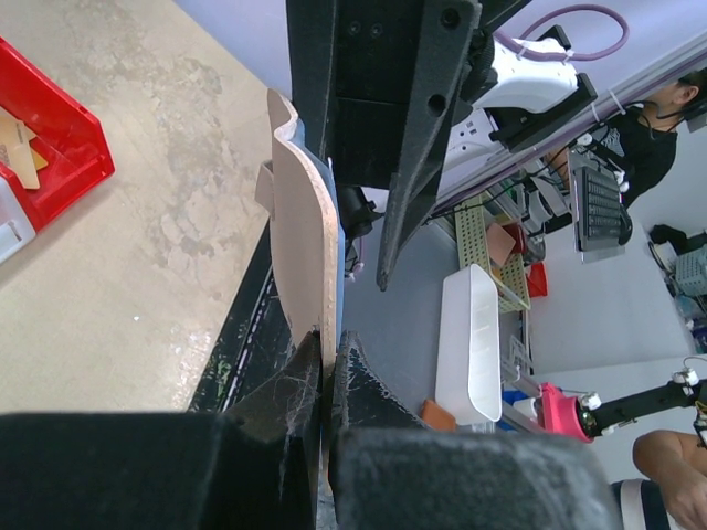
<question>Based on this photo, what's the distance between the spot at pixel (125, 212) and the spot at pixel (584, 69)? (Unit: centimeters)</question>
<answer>77.2 centimeters</answer>
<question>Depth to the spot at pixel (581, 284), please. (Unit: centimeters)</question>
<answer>296.2 centimeters</answer>
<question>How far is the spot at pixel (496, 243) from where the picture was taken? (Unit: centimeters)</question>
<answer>105.2 centimeters</answer>
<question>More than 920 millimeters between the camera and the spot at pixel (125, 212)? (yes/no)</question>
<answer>No</answer>
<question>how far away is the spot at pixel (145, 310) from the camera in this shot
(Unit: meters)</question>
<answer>0.494 meters</answer>
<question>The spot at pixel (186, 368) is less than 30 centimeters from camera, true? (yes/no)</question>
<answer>No</answer>
